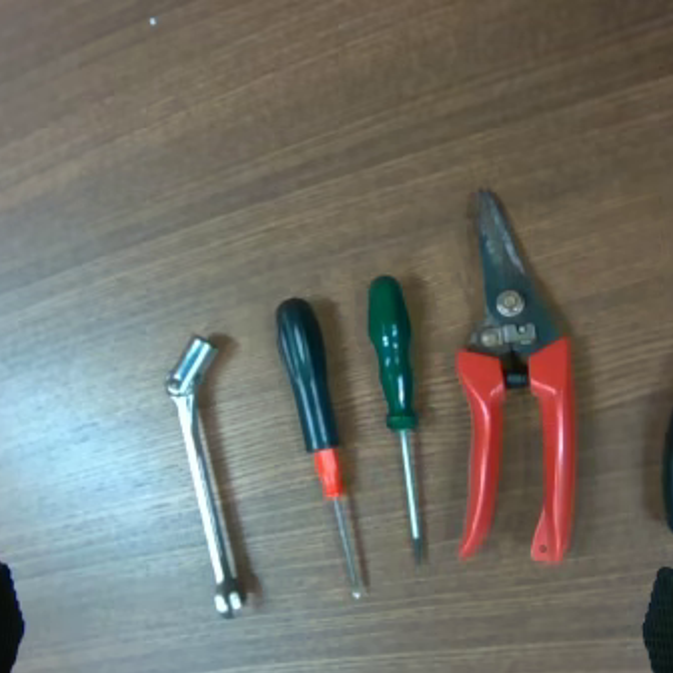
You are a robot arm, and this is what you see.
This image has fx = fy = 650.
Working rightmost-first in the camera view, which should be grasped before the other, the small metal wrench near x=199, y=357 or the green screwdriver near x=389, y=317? the green screwdriver
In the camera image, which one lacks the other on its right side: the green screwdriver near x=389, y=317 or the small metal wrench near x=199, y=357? the green screwdriver
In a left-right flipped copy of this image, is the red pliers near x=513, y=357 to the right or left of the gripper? left
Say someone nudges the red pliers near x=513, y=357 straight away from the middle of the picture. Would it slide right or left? right
